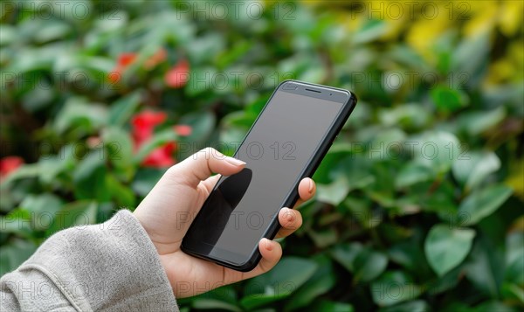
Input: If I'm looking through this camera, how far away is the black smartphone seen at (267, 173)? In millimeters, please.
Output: The depth is 700 mm.
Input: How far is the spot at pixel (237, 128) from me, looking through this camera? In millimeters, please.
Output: 847 mm.
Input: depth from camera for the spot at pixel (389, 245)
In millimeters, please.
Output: Close to 817 mm.
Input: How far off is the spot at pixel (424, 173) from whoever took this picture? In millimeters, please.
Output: About 792 mm from the camera.
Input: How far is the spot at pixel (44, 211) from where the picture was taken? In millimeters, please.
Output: Roughly 795 mm from the viewpoint.
